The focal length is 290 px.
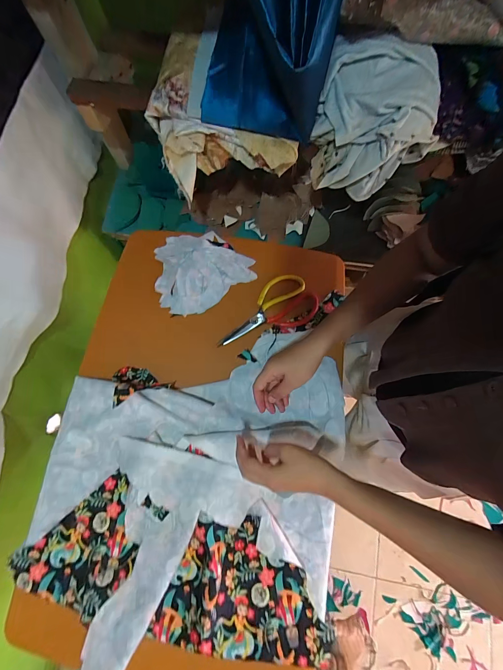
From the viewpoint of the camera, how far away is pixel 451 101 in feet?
1.48

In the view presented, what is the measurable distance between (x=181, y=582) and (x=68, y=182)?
2.749 ft

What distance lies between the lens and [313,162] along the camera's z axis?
20.40 inches

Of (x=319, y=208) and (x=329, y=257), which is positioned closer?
(x=329, y=257)

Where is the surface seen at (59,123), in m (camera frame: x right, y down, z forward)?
(-0.408, -0.449, 0.621)

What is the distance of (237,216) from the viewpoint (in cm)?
72.4

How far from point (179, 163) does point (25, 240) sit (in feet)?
1.12

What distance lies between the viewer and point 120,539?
0.47 m

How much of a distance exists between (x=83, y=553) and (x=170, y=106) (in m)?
0.72

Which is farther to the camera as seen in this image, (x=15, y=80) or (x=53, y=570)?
(x=15, y=80)

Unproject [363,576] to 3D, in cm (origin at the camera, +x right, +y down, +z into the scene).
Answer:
(39.4, 85.3, 103.4)

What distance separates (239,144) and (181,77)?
0.419 ft

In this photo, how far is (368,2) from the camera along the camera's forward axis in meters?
0.38

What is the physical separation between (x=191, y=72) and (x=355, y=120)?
0.868 feet

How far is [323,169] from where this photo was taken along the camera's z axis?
51.3cm

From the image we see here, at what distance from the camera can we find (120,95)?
1.774 ft

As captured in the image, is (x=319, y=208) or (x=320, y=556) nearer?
(x=320, y=556)

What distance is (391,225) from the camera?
679 mm

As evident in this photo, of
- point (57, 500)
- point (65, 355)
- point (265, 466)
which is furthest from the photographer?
point (65, 355)

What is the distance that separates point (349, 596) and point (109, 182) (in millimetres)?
1511

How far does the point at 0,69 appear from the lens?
0.50 meters

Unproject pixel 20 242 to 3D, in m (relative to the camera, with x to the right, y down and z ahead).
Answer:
(-0.443, -0.178, 0.561)

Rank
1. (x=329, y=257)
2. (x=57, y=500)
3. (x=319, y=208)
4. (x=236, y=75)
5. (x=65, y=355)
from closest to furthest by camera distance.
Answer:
(x=236, y=75) → (x=57, y=500) → (x=329, y=257) → (x=319, y=208) → (x=65, y=355)
